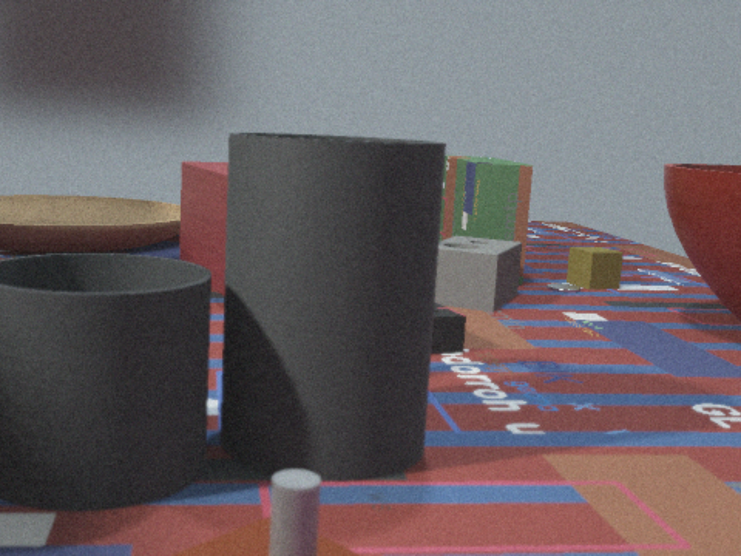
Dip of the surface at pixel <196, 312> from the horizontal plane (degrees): 90
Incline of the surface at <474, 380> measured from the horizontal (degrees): 0
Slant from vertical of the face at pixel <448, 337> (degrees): 0
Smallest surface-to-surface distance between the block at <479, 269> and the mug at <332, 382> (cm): 19.0
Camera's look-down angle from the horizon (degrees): 10
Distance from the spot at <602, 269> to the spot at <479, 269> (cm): 14.0
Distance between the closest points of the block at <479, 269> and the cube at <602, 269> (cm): 6.5
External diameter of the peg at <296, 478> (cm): 0.9
